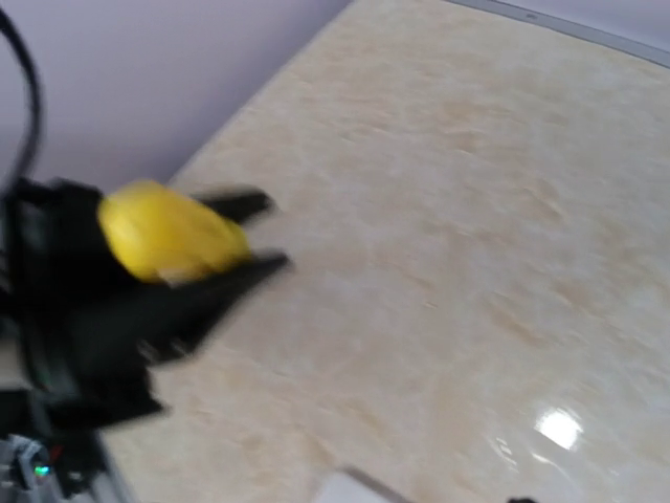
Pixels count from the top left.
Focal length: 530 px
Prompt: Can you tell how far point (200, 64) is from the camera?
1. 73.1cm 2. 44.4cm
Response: 1

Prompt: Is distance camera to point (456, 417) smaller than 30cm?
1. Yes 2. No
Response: 2

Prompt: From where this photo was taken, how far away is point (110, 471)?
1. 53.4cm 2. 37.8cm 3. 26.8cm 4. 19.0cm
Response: 1

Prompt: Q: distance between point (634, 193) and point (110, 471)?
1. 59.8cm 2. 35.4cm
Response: 1

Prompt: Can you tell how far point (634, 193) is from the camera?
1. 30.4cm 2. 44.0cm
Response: 2

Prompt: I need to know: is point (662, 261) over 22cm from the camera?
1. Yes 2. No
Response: 1

